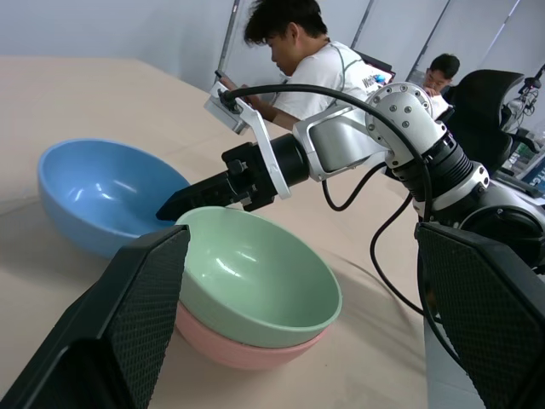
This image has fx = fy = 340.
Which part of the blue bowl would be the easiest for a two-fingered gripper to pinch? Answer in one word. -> Rim
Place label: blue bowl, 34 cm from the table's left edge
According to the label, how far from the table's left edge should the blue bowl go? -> 34 cm
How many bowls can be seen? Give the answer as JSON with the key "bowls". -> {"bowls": 3}
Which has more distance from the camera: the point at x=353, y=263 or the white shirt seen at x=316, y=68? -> The white shirt seen at x=316, y=68
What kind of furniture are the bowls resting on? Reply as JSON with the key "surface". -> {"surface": "table"}
